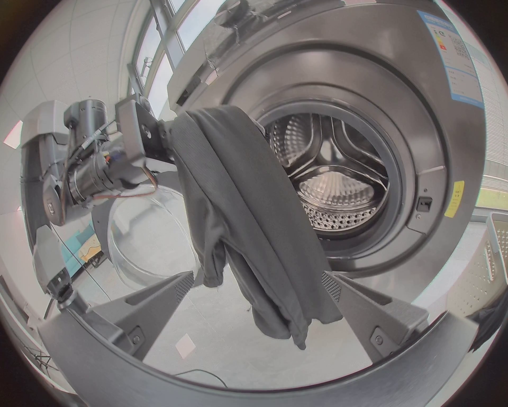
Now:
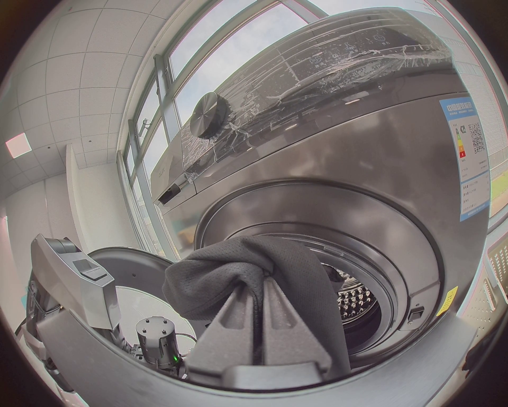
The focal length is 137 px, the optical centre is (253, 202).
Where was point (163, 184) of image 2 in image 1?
[183, 82]
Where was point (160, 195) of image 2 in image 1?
[178, 96]
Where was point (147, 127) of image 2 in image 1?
[148, 65]
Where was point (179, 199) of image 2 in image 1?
[199, 90]
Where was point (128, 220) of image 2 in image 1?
hidden
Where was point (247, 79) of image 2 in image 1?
out of view
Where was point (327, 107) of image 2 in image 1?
out of view
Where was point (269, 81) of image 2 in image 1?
out of view
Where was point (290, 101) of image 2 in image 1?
out of view
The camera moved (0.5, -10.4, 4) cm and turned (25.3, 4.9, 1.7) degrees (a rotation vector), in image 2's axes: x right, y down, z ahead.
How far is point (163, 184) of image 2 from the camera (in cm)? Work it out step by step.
Match in image 1: (183, 82)
Lens distortion: too large to triangulate
Depth ≈ 26.1 cm
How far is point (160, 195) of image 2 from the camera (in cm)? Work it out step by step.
Match in image 1: (178, 96)
Lens distortion: too large to triangulate
Depth ≈ 27.8 cm
